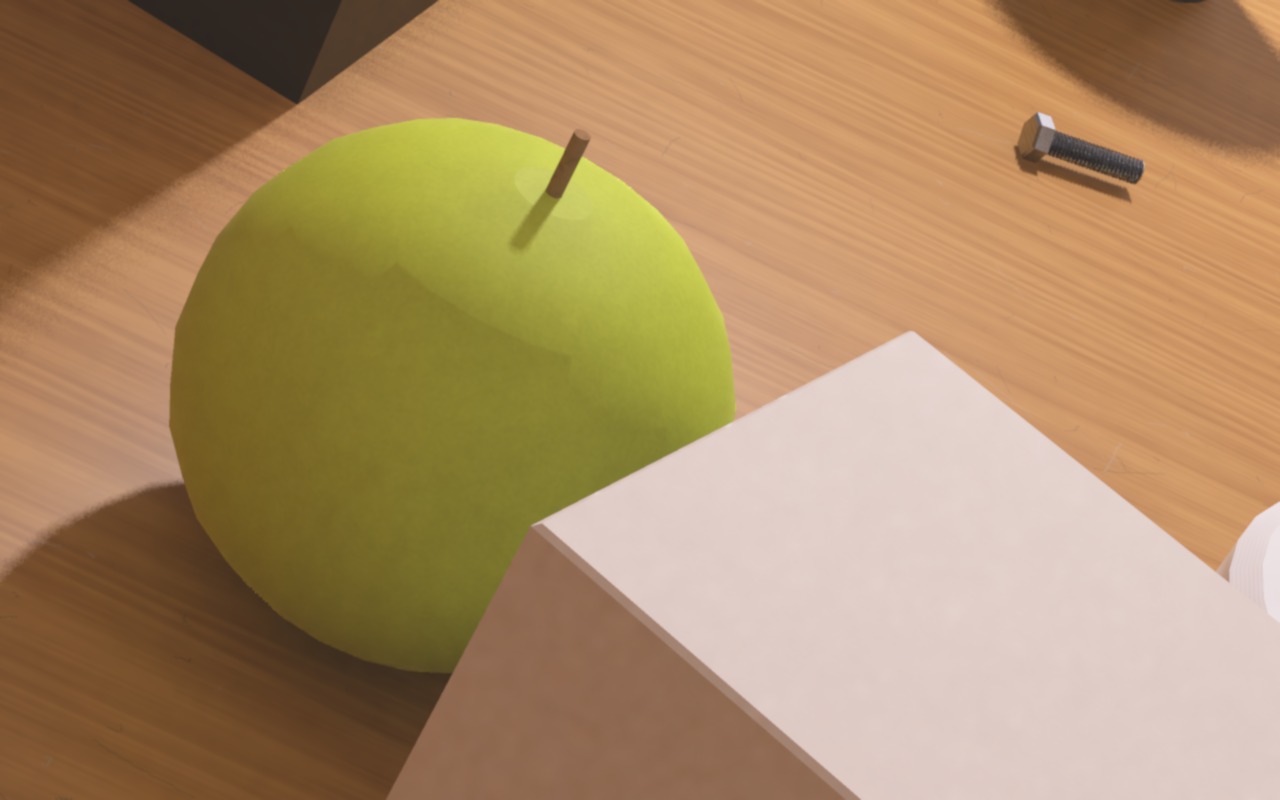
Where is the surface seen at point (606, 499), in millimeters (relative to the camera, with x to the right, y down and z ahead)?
(-4, 12, 352)

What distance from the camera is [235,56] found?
21.76 inches

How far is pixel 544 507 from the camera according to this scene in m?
0.40

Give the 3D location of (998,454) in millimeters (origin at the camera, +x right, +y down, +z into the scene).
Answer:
(48, 7, 397)

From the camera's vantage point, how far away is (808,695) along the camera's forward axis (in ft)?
1.11

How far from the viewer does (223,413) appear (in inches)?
15.97

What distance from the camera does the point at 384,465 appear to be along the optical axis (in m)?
0.39

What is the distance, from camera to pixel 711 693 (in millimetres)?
335

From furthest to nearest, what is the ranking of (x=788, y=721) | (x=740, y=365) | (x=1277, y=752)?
(x=740, y=365) > (x=1277, y=752) > (x=788, y=721)

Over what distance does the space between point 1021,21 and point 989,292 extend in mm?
135

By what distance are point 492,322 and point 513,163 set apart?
0.101ft

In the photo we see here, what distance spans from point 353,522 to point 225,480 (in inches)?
0.84

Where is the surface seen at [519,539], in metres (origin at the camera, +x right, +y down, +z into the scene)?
(-0.016, 0.019, 0.399)

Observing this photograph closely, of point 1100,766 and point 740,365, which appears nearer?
point 1100,766

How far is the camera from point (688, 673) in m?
0.34

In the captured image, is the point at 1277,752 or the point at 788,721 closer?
the point at 788,721

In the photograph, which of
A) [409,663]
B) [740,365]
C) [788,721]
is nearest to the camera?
[788,721]

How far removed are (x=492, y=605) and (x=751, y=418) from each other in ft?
0.16

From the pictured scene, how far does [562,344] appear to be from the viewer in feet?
1.30

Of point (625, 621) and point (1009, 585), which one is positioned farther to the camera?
point (1009, 585)

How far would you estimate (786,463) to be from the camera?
374 millimetres

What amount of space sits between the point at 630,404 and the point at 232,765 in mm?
75

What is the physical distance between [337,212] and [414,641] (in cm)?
6.0
